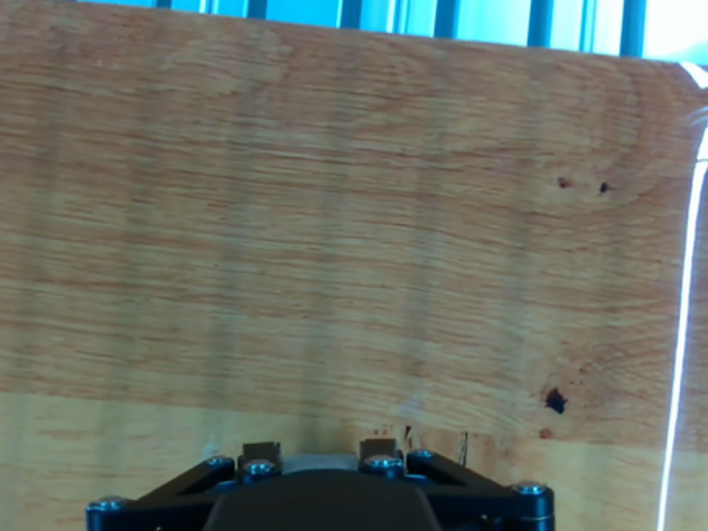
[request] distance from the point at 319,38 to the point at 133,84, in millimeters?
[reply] Estimated: 80 millimeters.
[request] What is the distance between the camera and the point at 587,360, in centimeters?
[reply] Somewhere near 29.8 centimeters.
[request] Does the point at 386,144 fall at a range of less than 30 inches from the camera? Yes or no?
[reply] yes
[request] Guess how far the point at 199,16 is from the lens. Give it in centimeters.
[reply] I'd say 29.4 centimeters.
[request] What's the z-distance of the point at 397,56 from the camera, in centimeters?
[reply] It's 29.9 centimeters away.
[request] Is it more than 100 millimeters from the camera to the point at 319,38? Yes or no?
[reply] yes
